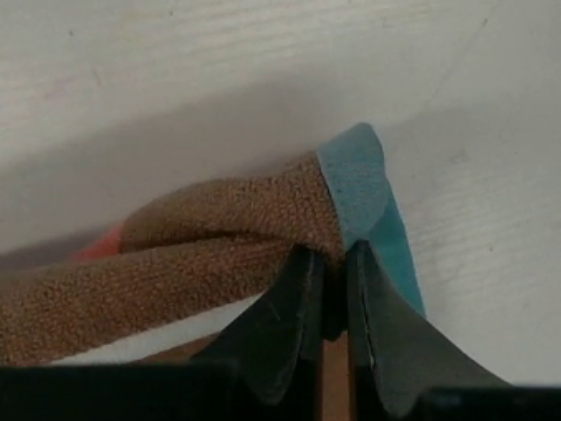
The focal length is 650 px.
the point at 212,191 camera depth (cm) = 16.9
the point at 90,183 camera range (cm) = 24.2
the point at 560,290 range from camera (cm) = 25.1
